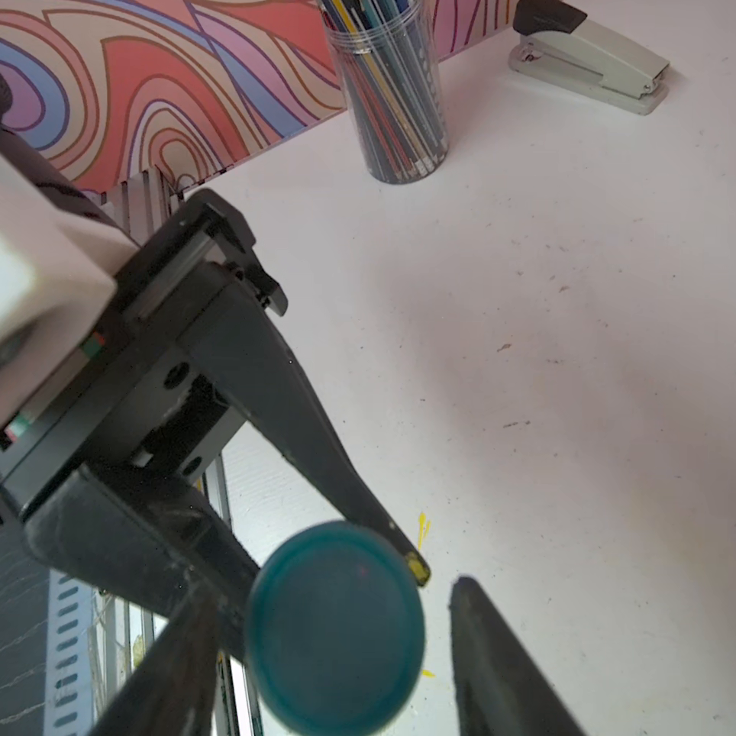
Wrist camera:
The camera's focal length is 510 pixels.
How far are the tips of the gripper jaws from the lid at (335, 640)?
0.5 centimeters away.

